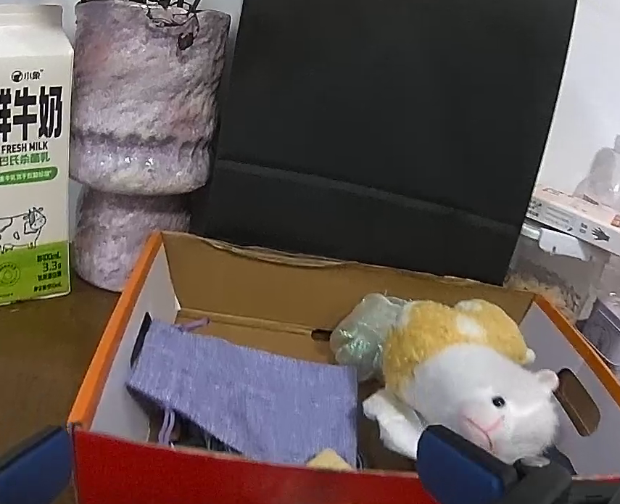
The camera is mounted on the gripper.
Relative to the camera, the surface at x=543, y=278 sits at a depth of 46.9 cm.
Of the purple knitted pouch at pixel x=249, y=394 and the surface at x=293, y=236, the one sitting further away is the surface at x=293, y=236.
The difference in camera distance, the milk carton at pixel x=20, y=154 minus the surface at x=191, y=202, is -9.1 cm.
